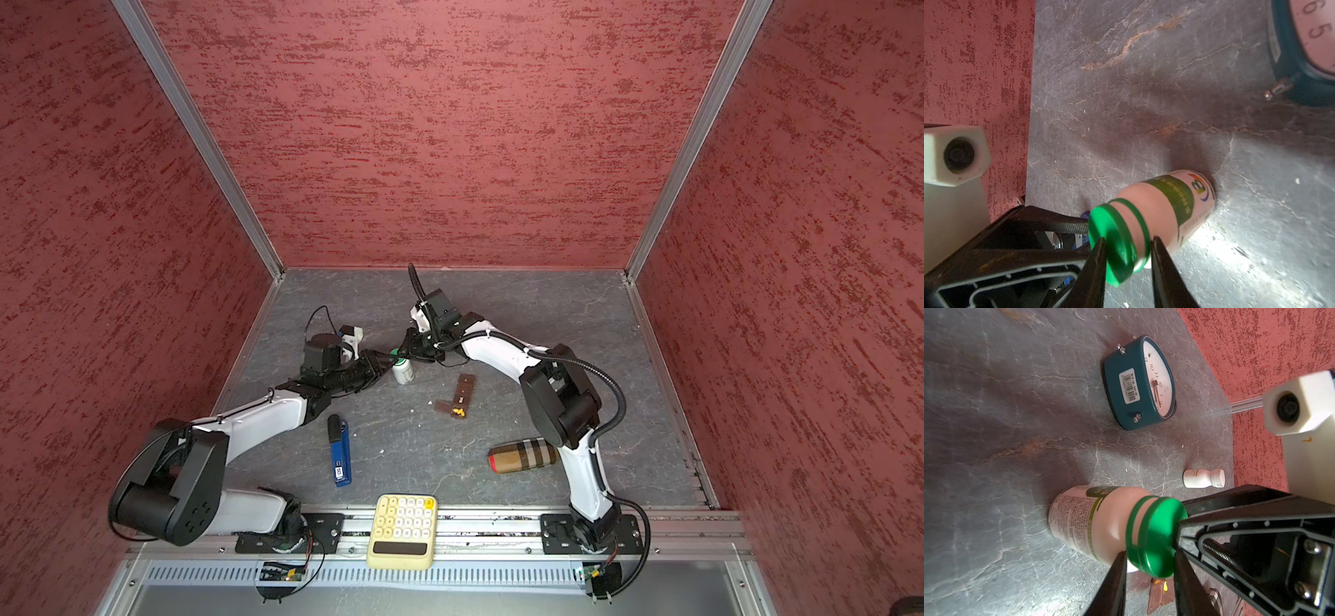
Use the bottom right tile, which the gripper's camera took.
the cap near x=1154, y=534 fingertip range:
1.6 cm
